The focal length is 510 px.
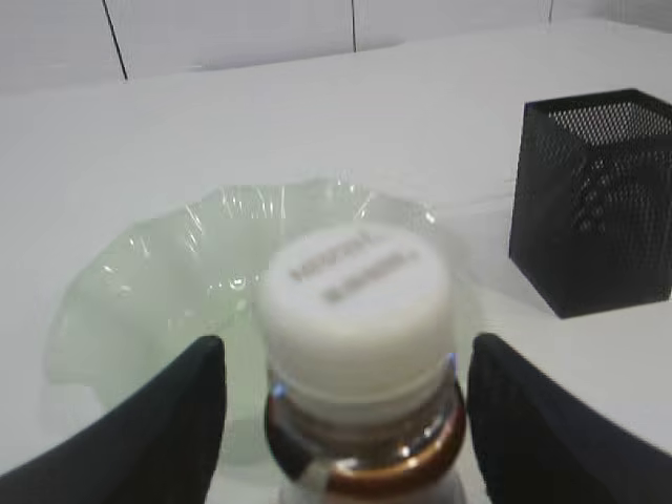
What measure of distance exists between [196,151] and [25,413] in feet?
1.209

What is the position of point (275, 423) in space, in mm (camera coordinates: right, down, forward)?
(-10, 31, 85)

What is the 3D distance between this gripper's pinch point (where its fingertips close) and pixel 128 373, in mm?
184

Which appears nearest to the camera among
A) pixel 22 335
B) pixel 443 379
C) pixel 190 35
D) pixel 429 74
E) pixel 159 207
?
pixel 443 379

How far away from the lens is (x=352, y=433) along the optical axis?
77 millimetres

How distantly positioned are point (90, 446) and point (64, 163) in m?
0.597

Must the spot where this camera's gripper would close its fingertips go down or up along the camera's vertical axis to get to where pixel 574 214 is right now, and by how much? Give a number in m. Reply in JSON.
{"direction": "up", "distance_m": 0.042}

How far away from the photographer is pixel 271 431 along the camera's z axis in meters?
0.087

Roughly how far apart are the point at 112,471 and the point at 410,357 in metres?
0.042

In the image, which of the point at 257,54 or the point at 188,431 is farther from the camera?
the point at 257,54

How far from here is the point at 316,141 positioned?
596mm

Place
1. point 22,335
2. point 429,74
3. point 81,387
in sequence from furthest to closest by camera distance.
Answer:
point 429,74
point 22,335
point 81,387

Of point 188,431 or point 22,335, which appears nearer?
point 188,431

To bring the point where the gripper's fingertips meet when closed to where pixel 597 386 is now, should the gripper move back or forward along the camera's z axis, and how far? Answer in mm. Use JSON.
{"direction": "forward", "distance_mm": 148}

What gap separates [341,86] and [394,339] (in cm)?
75.6

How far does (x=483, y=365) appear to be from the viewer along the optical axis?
106 millimetres

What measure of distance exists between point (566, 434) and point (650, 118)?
0.296 meters

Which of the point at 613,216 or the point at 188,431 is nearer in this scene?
the point at 188,431

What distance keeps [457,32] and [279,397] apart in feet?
3.352

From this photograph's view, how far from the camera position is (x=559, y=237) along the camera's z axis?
11.82 inches

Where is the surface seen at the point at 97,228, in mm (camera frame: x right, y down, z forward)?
(-209, -5, 452)

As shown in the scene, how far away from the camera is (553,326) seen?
0.310 metres

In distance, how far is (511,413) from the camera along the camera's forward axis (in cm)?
9.3

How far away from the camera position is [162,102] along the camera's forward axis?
2.559ft

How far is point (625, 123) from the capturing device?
333mm

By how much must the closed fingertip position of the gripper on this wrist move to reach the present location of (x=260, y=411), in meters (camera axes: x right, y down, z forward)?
(-0.042, 0.060, 0.147)

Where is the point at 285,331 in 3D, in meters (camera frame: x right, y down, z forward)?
(-0.007, 0.014, 0.072)
